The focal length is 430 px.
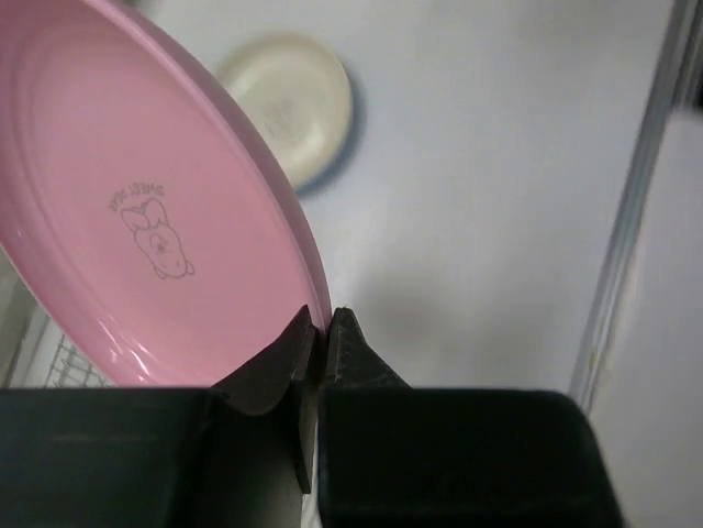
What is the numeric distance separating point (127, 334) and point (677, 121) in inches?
20.45

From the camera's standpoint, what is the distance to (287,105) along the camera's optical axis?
1.806 feet

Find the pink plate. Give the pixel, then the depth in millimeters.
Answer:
(143,209), 174 millimeters

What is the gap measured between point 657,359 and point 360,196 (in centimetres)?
34.0

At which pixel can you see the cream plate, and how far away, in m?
(288, 101), 0.551 m

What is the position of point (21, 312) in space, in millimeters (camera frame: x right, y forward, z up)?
(-473, 626, -66)

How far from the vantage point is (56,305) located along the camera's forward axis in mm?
215

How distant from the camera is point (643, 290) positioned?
41.1 cm

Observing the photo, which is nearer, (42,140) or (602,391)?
(42,140)

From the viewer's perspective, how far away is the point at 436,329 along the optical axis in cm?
46.6

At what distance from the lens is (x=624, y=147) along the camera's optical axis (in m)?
0.43

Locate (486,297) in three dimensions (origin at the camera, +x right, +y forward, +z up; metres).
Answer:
(0.151, 0.455, -0.031)

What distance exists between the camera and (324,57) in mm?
524

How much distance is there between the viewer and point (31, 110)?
167 millimetres

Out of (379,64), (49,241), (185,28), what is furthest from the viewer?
(185,28)

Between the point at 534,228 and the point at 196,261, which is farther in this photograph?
the point at 534,228

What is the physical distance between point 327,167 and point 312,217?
6.4 cm

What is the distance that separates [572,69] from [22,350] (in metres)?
0.81

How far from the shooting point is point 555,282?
438mm
